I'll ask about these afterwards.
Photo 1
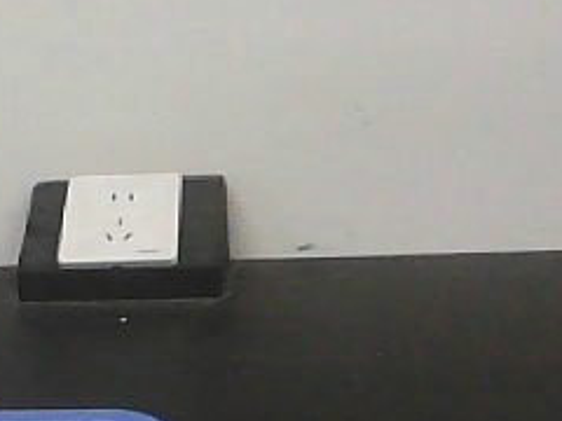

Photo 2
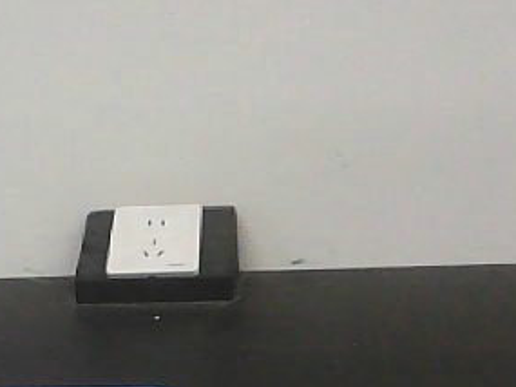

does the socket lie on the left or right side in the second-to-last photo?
Left.

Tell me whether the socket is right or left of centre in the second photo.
Left.

